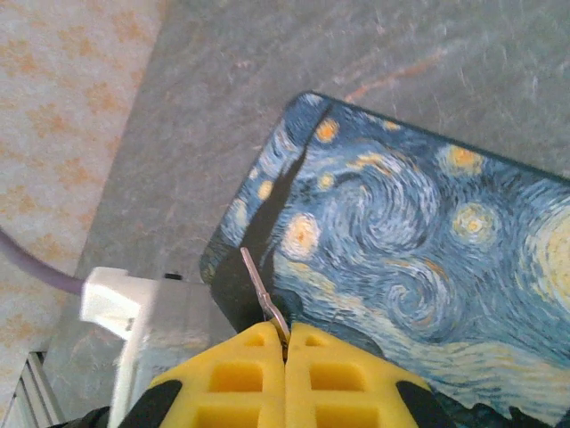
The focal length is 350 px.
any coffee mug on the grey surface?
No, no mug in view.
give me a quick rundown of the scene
A yellow gripper is over a grey surface, with a thin metallic piece sticking out between its fingers. Under it is a mat printed with a Starry Night style painting in blues and yellows. On the left there's a patterned beige surface, a purple cable and a white plastic part.
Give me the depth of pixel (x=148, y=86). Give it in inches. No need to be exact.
I'd say 22 inches.
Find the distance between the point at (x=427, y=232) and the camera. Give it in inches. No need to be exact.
About 5 inches.
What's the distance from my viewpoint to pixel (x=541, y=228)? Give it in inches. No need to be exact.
Maybe 4 inches.
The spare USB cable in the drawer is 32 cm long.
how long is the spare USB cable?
The spare USB cable is 32 cm long.
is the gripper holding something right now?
Yes, a thin metallic piece.
